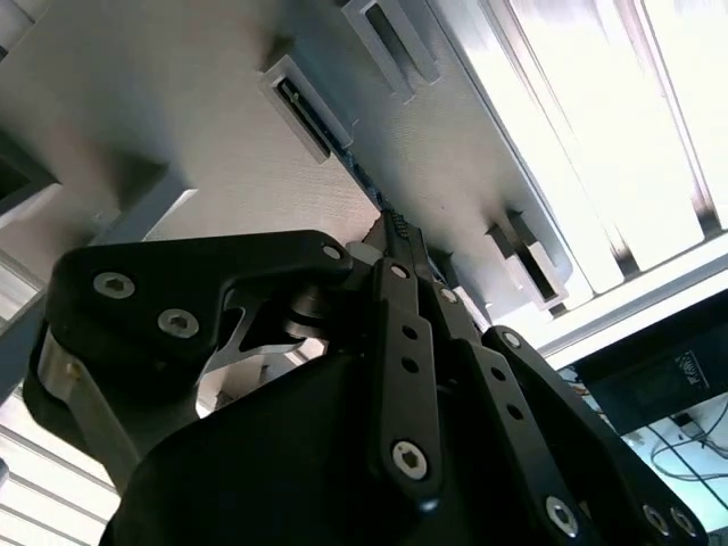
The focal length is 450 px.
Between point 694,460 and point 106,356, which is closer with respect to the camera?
point 106,356

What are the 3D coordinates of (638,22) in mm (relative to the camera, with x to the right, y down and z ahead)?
(101, -90, 162)

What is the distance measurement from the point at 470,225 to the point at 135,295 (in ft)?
0.502

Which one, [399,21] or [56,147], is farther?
[56,147]

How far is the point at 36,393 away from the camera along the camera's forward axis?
85 millimetres

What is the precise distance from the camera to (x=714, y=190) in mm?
198

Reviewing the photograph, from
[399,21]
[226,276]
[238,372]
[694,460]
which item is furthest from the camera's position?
[694,460]

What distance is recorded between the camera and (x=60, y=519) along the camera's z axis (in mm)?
338

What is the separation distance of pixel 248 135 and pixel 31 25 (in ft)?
0.277

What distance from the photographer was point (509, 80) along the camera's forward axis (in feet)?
0.566

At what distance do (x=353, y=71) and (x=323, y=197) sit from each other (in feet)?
0.170

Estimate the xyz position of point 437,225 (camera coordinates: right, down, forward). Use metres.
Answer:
(0.033, -0.019, 0.201)

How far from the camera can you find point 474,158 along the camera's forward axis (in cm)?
18.5

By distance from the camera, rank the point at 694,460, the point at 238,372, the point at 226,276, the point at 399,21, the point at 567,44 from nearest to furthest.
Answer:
the point at 226,276 < the point at 399,21 < the point at 567,44 < the point at 238,372 < the point at 694,460

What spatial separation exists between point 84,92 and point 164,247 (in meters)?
0.119

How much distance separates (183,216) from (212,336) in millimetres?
134

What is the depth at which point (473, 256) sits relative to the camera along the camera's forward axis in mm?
210

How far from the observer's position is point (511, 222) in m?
0.196

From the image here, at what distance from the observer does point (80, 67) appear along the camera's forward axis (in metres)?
0.164

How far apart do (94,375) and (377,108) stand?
0.449 feet

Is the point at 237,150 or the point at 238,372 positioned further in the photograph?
the point at 238,372

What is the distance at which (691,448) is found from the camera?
4.645 feet

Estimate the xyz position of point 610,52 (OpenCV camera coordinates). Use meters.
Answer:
(0.093, -0.082, 0.168)
